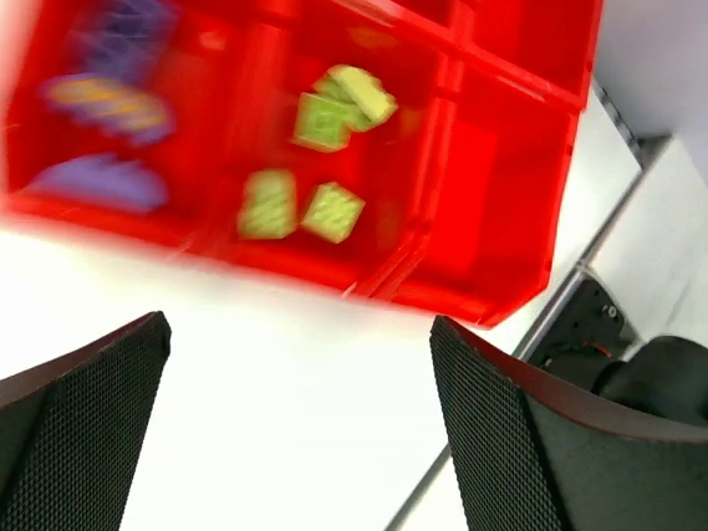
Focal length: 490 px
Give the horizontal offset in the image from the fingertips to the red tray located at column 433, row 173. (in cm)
Right: 7.8cm
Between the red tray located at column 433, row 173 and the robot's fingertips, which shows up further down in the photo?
The robot's fingertips
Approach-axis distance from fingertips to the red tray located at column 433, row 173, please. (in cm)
16.2cm
